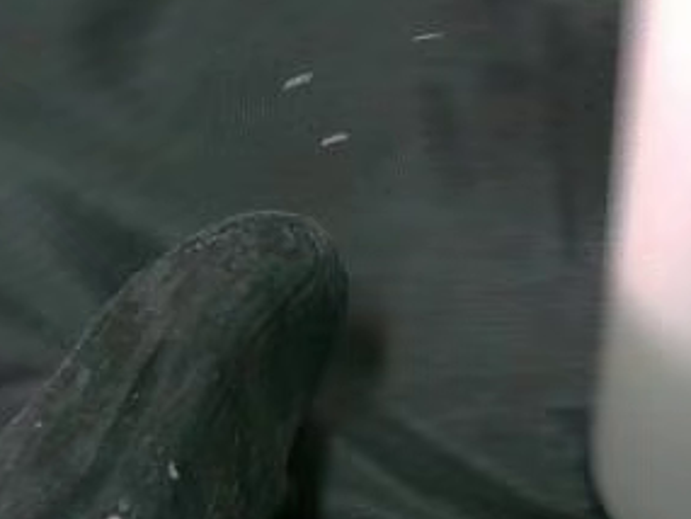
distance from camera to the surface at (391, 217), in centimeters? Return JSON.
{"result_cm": 13.3}
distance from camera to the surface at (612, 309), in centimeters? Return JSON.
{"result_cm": 8.4}
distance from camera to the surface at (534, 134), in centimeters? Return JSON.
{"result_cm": 14.3}
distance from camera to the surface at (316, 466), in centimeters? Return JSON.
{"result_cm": 10.7}
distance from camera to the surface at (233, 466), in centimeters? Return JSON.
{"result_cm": 7.7}
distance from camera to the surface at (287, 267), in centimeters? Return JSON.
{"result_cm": 8.9}
